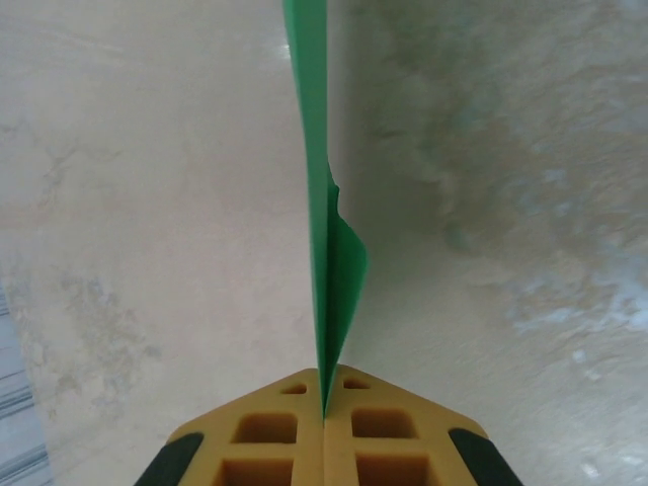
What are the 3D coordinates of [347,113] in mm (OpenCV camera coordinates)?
(11, -49, 154)

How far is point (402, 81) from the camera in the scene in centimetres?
13.9

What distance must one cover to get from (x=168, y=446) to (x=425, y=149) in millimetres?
117

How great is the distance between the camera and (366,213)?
0.511 feet

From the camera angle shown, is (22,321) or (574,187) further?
(22,321)

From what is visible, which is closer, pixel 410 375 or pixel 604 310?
pixel 604 310

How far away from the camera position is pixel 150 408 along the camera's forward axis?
0.283 metres

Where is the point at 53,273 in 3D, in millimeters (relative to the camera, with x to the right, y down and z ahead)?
(-237, 30, 347)

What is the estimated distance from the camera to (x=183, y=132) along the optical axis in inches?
8.37

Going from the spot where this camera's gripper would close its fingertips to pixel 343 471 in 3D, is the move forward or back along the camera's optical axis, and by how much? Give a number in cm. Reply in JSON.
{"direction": "back", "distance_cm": 4.0}

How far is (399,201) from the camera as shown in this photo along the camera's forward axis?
0.147 m

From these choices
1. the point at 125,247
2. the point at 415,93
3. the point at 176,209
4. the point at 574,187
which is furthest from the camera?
the point at 125,247

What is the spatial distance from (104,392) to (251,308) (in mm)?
208

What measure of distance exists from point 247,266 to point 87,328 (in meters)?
0.208

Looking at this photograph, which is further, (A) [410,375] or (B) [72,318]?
(B) [72,318]

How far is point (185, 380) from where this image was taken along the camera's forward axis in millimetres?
249

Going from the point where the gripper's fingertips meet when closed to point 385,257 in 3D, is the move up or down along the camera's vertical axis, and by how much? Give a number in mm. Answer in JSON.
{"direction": "up", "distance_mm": 28}

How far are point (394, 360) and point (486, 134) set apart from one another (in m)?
0.092

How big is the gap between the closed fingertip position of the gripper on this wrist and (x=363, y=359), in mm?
77

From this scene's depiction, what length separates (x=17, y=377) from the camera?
44.0 cm

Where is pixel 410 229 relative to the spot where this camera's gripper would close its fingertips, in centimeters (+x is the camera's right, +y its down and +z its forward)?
(3.3, -3.8, 5.2)

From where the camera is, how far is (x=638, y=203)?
0.349ft

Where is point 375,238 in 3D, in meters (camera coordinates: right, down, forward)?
(0.022, -0.001, 0.155)

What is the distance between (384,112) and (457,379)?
102 millimetres

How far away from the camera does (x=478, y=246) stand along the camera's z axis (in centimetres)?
13.3

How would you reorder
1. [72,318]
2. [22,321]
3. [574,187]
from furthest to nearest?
[22,321], [72,318], [574,187]

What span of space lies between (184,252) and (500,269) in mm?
170
